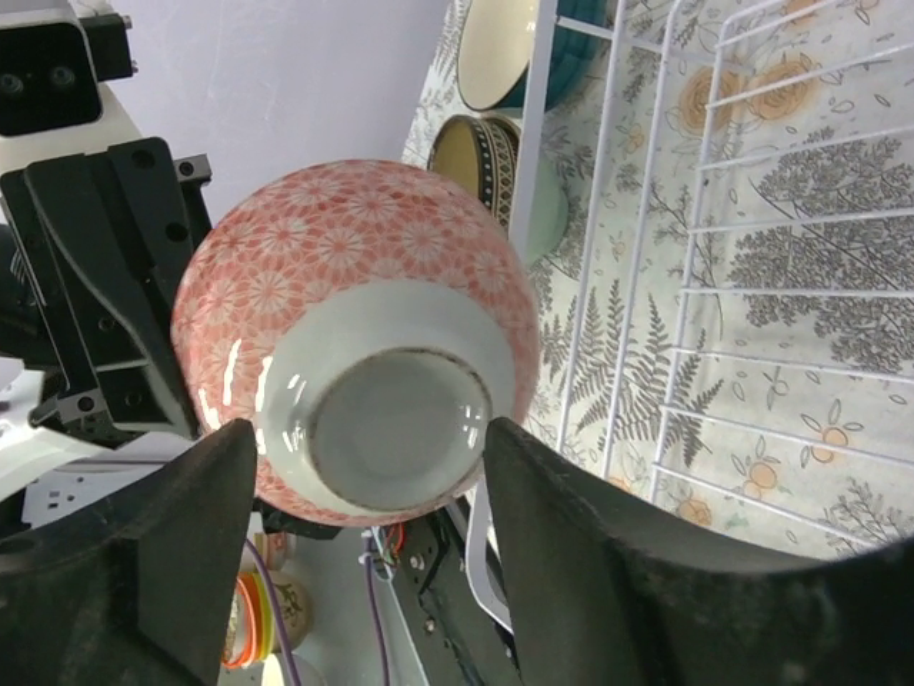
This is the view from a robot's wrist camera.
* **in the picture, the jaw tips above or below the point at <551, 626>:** above
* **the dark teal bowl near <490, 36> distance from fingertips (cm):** 39.3
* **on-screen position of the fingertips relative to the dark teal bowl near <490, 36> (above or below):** below
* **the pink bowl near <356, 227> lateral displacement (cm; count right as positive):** -0.3
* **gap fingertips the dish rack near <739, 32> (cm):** 31.0
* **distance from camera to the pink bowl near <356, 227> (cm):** 15.1
